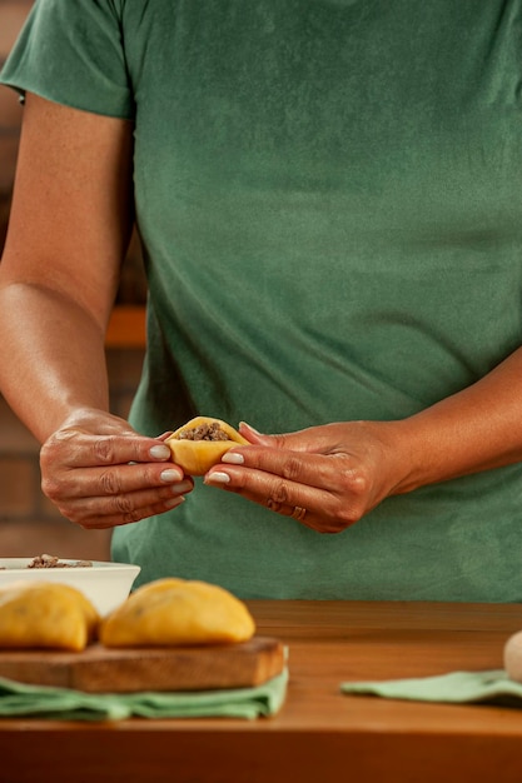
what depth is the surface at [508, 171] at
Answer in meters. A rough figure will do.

around 2.02 m

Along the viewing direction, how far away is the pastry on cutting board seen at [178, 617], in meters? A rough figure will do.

around 1.37 m

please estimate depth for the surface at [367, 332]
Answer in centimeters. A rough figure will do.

around 205 cm

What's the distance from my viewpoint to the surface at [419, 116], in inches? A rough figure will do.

around 80 in

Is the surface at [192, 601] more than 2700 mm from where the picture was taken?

nope

